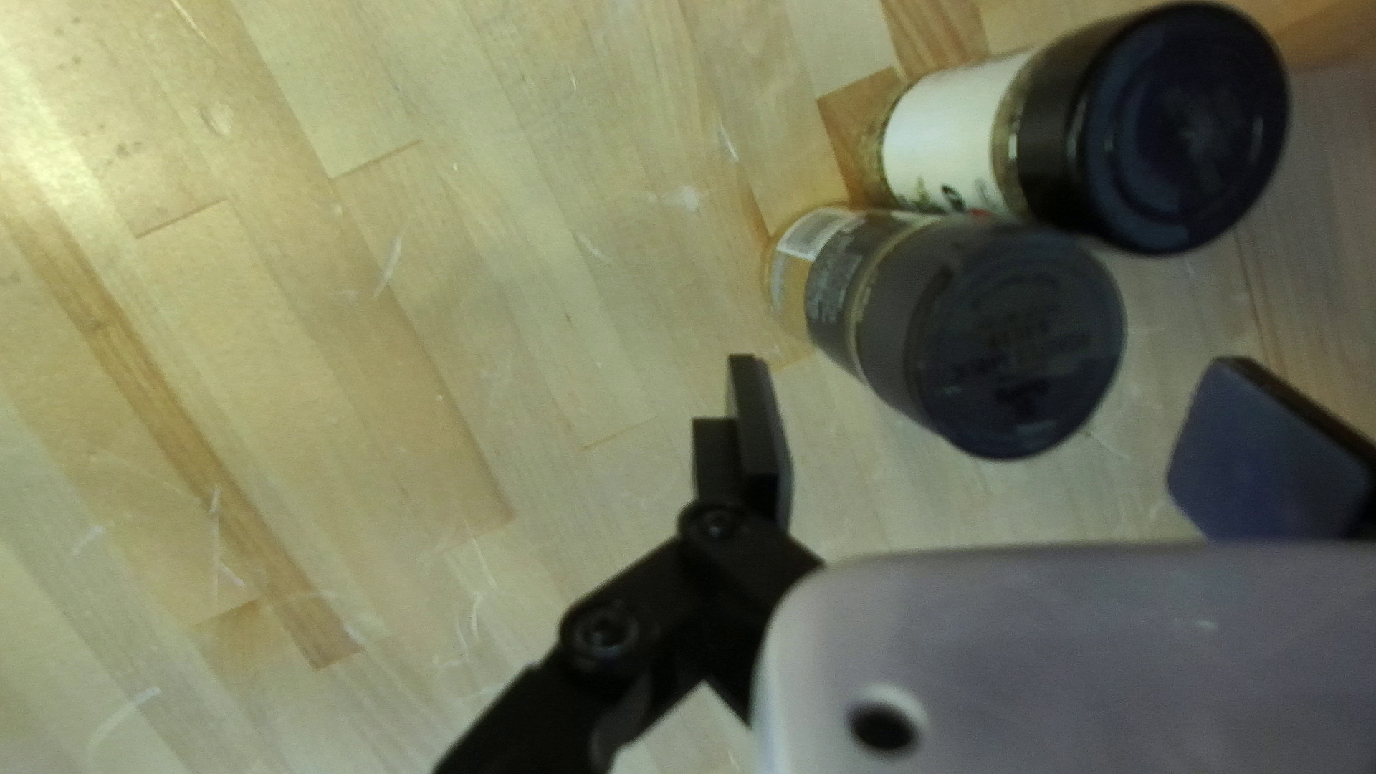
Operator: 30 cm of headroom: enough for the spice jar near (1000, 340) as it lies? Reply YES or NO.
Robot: YES
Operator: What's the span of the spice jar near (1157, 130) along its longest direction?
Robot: 9.7 cm
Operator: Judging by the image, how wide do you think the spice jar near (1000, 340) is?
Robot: 4.0 cm
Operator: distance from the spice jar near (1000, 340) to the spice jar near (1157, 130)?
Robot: 4.6 cm
